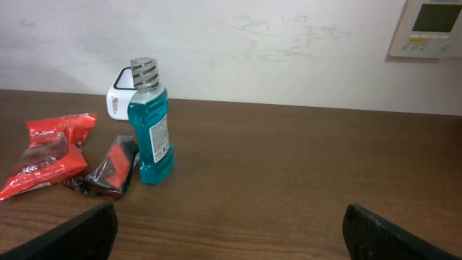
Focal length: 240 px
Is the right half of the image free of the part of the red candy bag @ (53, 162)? yes
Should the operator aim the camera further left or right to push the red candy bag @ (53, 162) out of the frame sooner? right
